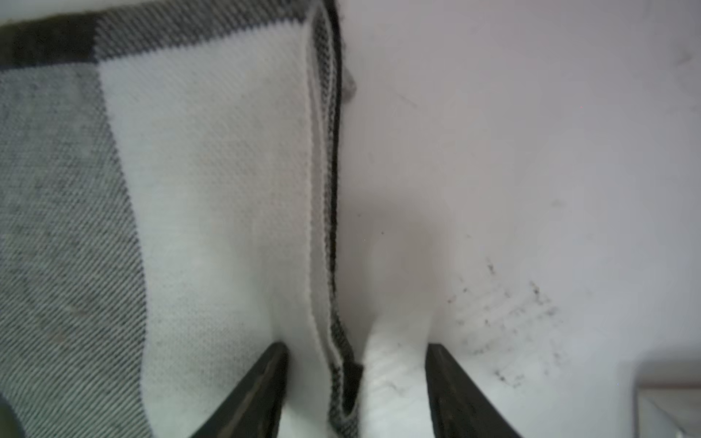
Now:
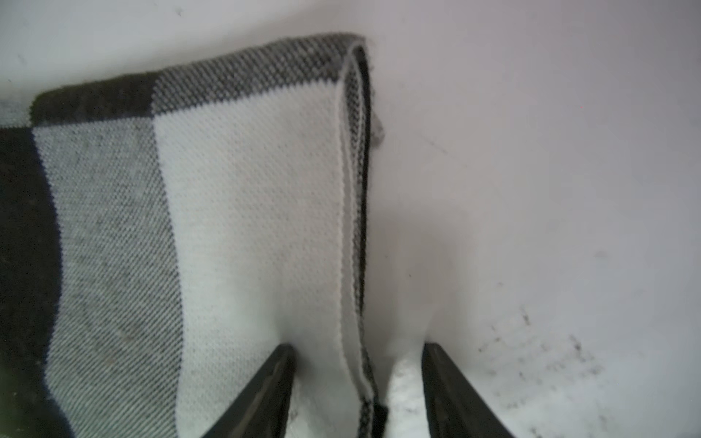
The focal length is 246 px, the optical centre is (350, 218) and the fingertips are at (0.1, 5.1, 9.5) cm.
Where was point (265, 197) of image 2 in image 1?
[229, 151]
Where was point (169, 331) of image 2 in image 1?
[130, 303]
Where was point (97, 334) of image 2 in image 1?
[42, 312]
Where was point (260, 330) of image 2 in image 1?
[234, 295]
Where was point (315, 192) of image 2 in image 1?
[282, 143]
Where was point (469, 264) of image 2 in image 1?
[439, 220]
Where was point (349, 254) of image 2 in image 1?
[319, 209]
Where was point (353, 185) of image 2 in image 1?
[324, 138]
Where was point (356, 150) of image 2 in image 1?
[327, 105]
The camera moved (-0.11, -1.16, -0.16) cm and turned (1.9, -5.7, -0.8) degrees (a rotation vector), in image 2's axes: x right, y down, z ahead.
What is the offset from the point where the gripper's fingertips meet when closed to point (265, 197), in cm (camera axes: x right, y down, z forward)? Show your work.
Same point in image 1: (229, 151)
Lens distortion: small
Corrected for the turn = (229, 151) rotated by (-1.9, 5.7, 0.8) degrees = (260, 161)
Parallax in y = 161 − 197 = -36 px
Pixels from centre = 161 − 218 = -57 px
Depth = (focal length × move down − pixels from centre × move ahead) / parallax = (246 × (-1.16) − (-57) × (-0.16)) / (-36) = (-285.36 − 9.12) / (-36) = -294.48 / (-36) = 8.2 cm
Right of the camera = (x − centre x) × depth / focal length = (265 − 350) × 8.2 / 246 = -2.8 cm
Down from the camera = (y − centre y) × depth / focal length = (197 − 218) × 8.2 / 246 = -0.7 cm
From the fingertips = (right, down, depth) − fingertips = (-2.8, -0.7, 8.2) − (0.1, 5.1, 9.5) = (-2.9, -5.8, -1.3) cm
Between the fingers? no
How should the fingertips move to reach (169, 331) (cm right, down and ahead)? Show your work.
Same point in image 1: (130, 303)
Lens distortion: small
Corrected for the turn = (130, 303) rotated by (-1.9, 5.7, 0.8) degrees = (167, 302)
Parallax in y = 302 − 331 = -29 px
Pixels from centre = 302 − 218 = 84 px
Depth = (focal length × move down − pixels from centre × move ahead) / parallax = (246 × (-1.16) − 84 × (-0.16)) / (-29) = (-285.36 − (-13.44)) / (-29) = -271.92 / (-29) = 9.4 cm
Right of the camera ≈ -6.9 cm
Down from the camera ≈ 4.1 cm
From the fingertips = (right, down, depth) − fingertips = (-6.9, 4.1, 9.4) − (0.1, 5.1, 9.5) = (-7.0, -1.0, -0.1) cm
Between the fingers? no
